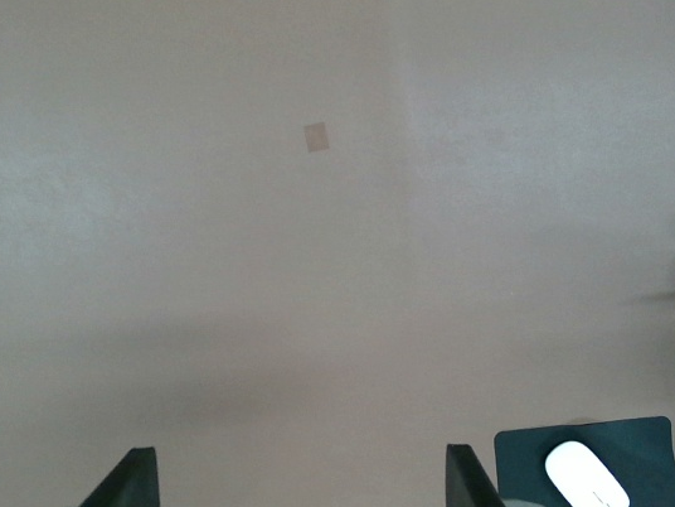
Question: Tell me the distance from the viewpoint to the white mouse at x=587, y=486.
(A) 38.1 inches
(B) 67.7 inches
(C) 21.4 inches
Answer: C

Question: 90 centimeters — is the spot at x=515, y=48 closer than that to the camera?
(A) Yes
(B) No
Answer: A

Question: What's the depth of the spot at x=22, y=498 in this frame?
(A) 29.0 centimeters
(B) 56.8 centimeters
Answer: B

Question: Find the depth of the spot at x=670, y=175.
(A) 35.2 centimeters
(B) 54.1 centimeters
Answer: B

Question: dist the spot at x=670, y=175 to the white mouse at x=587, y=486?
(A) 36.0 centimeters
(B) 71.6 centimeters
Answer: A

